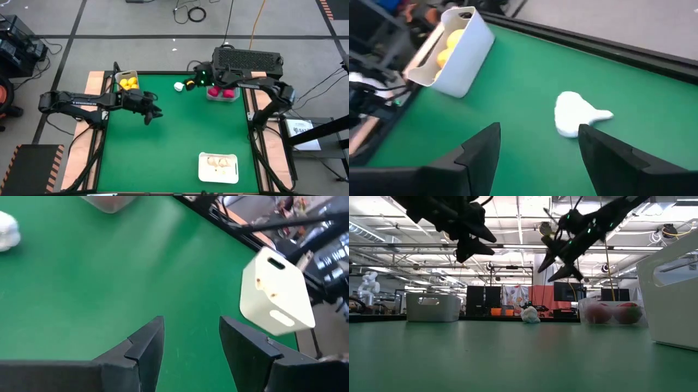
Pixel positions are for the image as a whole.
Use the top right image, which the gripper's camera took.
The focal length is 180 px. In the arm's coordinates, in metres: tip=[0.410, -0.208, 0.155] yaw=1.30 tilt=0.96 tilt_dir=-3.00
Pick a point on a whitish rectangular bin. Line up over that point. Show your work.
Whitish rectangular bin: pixel (455, 52)
Where the gripper would land: (591, 161)
Gap right in the picture ≈ -0.205 m
Gap up in the picture ≈ 0.210 m
Picture right, in the arm's axes = (cos(yaw), sin(yaw)) = (cos(1.30), sin(1.30)) = (0.267, 0.964)
Picture up, in the arm's axes = (-sin(yaw), cos(yaw)) = (-0.964, 0.267)
Move = gap right · picture right + gap up · picture up = -0.205 · (0.267, 0.964) + 0.210 · (-0.964, 0.267) = (-0.257, -0.142) m
New position = tip + move = (0.410, -0.208) + (-0.257, -0.142) = (0.153, -0.350) m
Distance to move = √((-0.257)² + (-0.142)²) = 0.294 m
Lined up before moving (within 0.02 m)? 0.294 ≥ 0.02, so no
